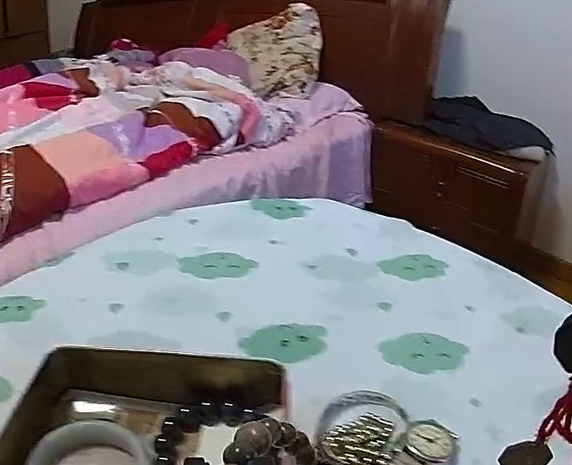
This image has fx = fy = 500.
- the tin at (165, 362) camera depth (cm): 28.4
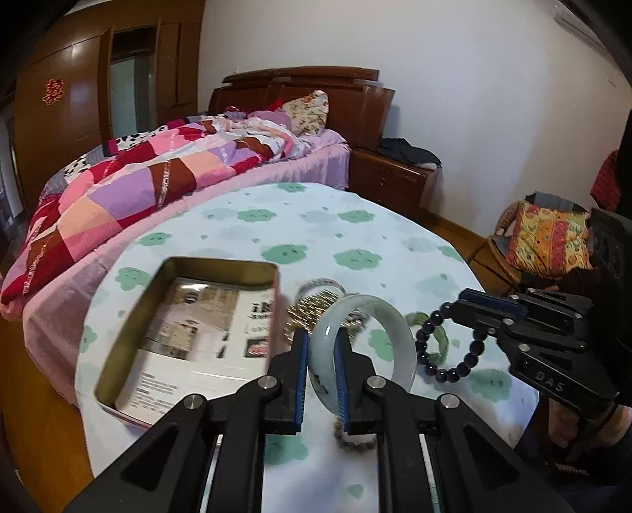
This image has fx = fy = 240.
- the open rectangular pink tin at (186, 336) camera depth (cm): 23.0
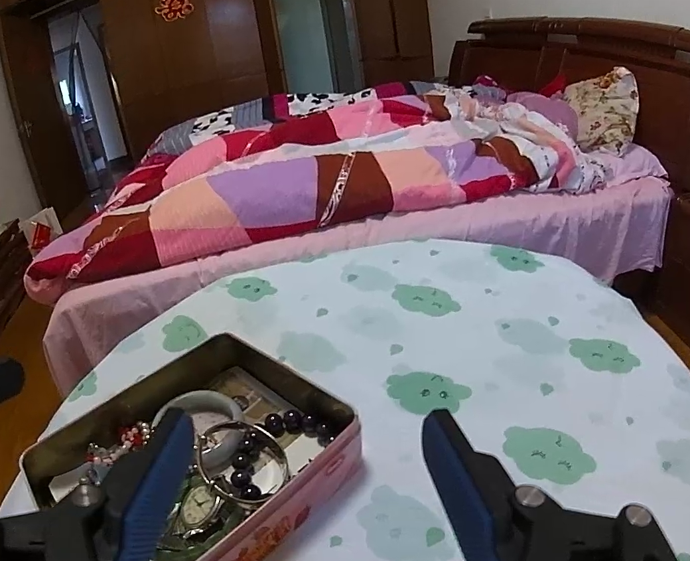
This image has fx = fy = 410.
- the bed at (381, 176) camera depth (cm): 96.7
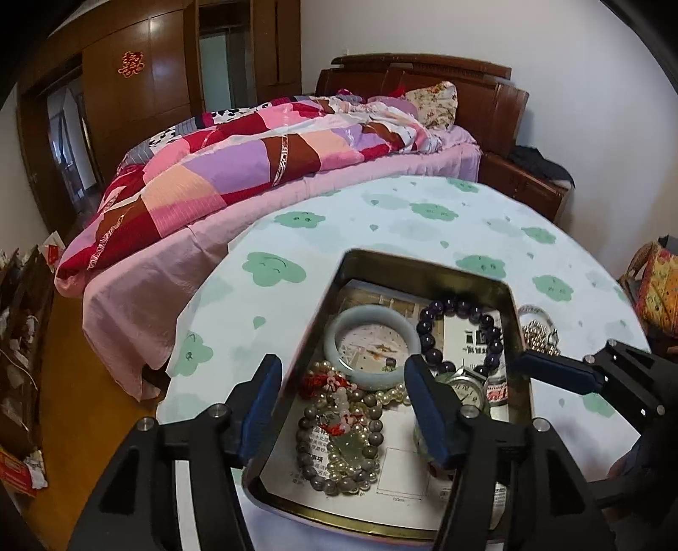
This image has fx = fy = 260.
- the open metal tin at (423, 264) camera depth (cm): 21.1
